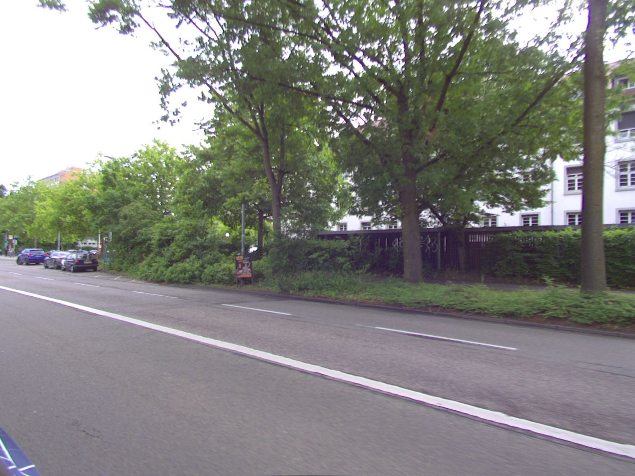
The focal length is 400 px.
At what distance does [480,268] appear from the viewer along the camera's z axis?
20.3 metres

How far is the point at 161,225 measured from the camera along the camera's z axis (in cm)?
2581

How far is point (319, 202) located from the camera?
3228 cm

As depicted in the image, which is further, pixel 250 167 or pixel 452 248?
pixel 452 248

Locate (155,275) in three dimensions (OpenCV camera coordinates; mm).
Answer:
(-8263, 1839, 20044)

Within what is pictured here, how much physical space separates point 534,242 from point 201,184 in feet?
64.1

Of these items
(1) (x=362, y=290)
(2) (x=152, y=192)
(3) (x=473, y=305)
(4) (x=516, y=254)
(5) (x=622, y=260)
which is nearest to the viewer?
(3) (x=473, y=305)

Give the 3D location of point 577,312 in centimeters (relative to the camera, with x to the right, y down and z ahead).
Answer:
(550, 154, 853)

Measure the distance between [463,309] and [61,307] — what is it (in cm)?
994

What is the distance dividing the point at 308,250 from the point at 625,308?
33.7ft

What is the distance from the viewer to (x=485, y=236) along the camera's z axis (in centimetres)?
2009

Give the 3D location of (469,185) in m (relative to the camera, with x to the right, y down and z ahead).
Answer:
(4.55, -1.54, 11.98)

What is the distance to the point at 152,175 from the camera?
112 feet

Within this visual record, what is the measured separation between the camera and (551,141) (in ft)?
51.0

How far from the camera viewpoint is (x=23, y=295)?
12586mm

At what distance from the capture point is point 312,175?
26.3 metres

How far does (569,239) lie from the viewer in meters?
16.2

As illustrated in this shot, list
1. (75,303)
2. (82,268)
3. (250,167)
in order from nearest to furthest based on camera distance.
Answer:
1. (75,303)
2. (250,167)
3. (82,268)

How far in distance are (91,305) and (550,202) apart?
1897 centimetres

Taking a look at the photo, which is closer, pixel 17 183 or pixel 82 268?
pixel 82 268

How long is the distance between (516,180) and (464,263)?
452 centimetres

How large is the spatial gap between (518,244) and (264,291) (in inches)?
463
